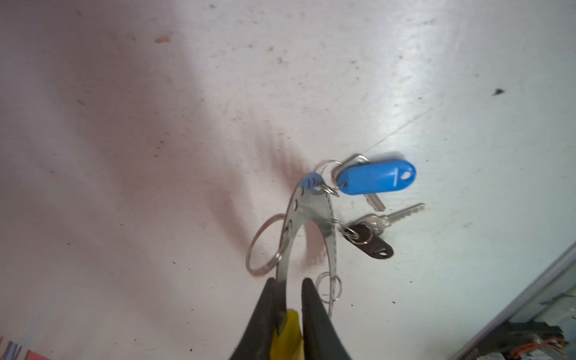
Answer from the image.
Operator: Estimate the camera's range to the point at [294, 268]. Roughly is fine. Spell it out.
Robot: Twenty centimetres.
Operator: Order the point at [226, 163] and the point at [164, 304] by distance to the camera: which is closest?
Robot: The point at [226, 163].
Operator: How far is the point at [371, 47] away from the point at [501, 325]? Roughly is fine. Spell it out.
Robot: Thirty-nine centimetres.
Operator: Estimate the camera's range to the point at [412, 191]. Roughly is fine. Spell it out.
Robot: Fifteen centimetres.
Operator: does the camera sit more than 59 centimetres from the point at [501, 325]
Robot: No.
Operator: Determine whether the point at [211, 280] is positioned at a distance of less than 10 centimetres from the camera.
Robot: No.
Operator: How far from the camera would you say the point at [371, 47] is? Roughly is fine. Spell it out.
Robot: Ten centimetres.
Operator: distance the point at [294, 268] and the point at [226, 163]
Roughly is fine. Spell it out.
Robot: Twelve centimetres.
